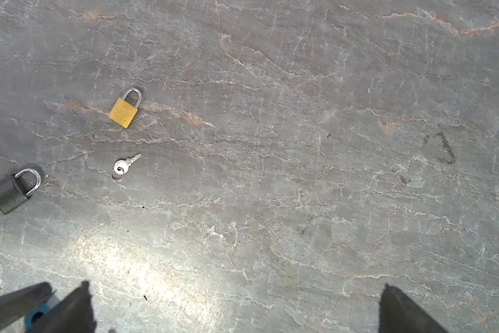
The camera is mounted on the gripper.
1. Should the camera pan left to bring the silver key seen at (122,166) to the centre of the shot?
yes
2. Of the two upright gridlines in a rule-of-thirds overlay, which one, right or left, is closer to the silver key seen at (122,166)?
left
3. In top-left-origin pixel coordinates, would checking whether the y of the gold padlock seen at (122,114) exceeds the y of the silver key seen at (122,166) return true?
no
